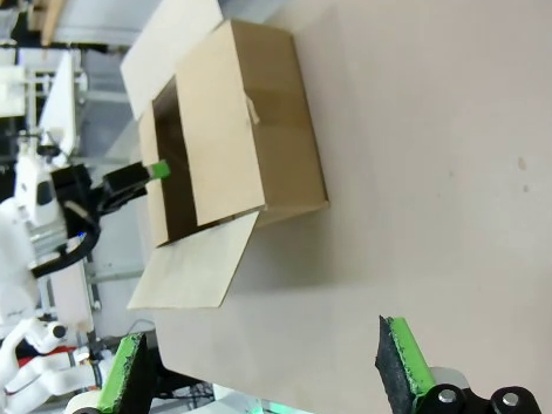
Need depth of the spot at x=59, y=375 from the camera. Somewhere near 62 inches.
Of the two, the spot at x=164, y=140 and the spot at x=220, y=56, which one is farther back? It's the spot at x=164, y=140.
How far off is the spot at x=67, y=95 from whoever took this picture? The camera is 64 inches from the spot at x=67, y=95.
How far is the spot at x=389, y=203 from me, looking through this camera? I'd say 19 inches.
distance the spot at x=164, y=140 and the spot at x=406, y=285 Somewhere around 17 inches.
